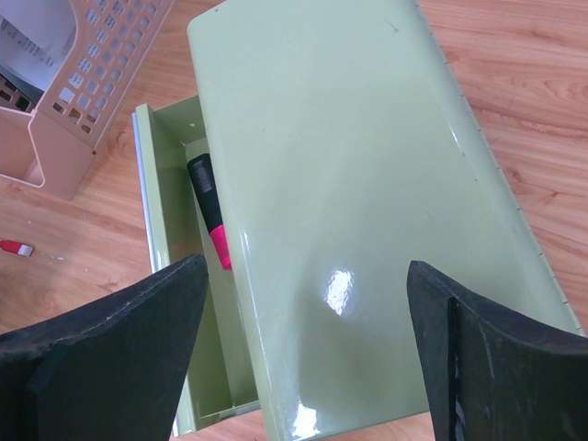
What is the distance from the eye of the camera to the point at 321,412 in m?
0.179

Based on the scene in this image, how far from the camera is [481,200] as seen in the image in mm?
178

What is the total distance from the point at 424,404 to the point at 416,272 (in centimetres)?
7.3

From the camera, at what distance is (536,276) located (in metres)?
0.166

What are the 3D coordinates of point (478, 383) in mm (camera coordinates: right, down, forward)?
(37, 33, 77)

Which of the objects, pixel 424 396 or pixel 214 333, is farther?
pixel 214 333

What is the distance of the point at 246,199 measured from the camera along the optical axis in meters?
0.224

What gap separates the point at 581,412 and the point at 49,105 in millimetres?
501

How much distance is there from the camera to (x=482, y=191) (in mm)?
179

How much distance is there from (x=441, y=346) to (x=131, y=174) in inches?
17.62

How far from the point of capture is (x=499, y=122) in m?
0.392

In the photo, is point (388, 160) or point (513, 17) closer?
point (388, 160)

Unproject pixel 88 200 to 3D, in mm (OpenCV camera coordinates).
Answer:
(-240, -23, 477)

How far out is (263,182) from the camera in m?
0.223

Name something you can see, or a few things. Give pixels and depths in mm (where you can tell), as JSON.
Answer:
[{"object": "green cabinet", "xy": [349, 184], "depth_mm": 203}, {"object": "drawer", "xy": [156, 239], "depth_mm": 281}, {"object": "black-and-pink marker", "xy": [209, 207]}]

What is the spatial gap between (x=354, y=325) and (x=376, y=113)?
11.0cm

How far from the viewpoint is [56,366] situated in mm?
69

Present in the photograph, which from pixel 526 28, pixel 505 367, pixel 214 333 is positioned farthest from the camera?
pixel 526 28
